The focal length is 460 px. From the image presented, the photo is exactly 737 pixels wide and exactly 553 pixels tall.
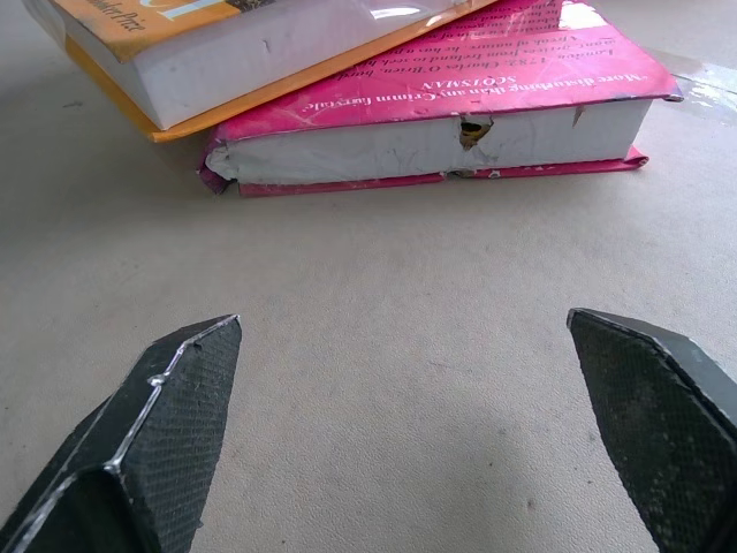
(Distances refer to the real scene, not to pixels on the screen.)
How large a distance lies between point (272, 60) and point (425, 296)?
0.092 metres

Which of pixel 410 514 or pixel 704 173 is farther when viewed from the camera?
pixel 704 173

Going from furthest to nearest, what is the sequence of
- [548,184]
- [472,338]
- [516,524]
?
[548,184]
[472,338]
[516,524]

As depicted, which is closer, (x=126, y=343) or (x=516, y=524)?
(x=516, y=524)

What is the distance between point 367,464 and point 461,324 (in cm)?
4.6

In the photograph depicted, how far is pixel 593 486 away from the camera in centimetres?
9.6

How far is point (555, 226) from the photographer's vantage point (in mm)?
152

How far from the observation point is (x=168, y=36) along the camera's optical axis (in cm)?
12.5

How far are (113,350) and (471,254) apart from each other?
0.358 ft

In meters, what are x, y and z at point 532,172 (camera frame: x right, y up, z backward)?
(0.064, 0.039, -0.169)

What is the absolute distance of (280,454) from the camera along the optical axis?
10.4cm

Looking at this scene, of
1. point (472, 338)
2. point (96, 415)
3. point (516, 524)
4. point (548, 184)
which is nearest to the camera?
point (96, 415)

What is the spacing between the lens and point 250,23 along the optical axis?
0.452ft

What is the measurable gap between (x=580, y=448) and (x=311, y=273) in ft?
0.283

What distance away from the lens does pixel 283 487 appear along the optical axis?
3.91 inches

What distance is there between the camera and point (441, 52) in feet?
0.587

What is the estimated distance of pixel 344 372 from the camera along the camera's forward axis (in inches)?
4.66

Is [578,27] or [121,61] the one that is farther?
[578,27]

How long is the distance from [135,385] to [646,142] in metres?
0.201

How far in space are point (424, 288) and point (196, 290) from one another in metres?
0.069

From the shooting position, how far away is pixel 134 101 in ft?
0.482

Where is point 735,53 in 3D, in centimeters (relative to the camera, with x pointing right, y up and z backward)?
(18.7, 11.2, -22.4)

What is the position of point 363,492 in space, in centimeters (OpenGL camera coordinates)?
(0.0, -4.7, -9.8)
